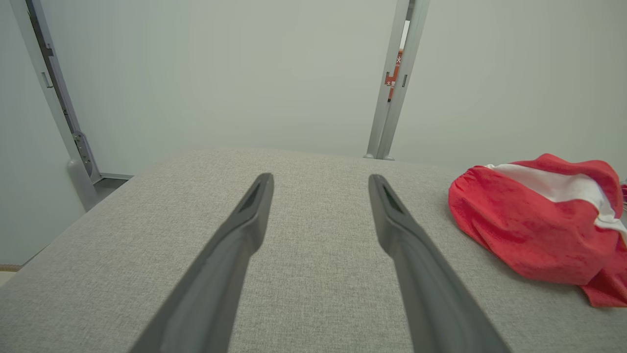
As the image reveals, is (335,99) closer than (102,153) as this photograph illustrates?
Yes

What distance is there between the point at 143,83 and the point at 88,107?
225mm

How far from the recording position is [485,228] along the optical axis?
0.27 metres

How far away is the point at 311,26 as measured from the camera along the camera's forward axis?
633 mm

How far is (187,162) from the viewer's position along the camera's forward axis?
0.42 m

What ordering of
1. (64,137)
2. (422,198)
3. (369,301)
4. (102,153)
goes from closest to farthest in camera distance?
(369,301), (422,198), (64,137), (102,153)

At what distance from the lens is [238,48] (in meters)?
0.66

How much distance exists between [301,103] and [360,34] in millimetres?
249

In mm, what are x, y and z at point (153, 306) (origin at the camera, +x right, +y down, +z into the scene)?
(-136, 117, 198)

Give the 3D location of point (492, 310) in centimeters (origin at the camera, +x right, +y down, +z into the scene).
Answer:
(16.6, 13.1, 21.3)

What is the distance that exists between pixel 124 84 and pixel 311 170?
0.70 metres

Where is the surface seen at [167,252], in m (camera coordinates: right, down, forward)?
(-0.151, 0.087, 0.244)

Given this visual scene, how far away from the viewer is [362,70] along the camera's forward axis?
684 mm

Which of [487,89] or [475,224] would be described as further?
[487,89]

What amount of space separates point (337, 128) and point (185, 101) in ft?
1.58

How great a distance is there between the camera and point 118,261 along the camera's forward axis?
0.761 ft

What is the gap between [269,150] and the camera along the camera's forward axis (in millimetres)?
477

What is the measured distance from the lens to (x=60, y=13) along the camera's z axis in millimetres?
615

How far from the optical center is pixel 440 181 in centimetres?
41.6

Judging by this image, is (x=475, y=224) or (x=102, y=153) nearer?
(x=475, y=224)

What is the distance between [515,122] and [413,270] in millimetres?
935

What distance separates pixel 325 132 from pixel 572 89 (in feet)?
2.53

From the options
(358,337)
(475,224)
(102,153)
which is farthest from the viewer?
(102,153)
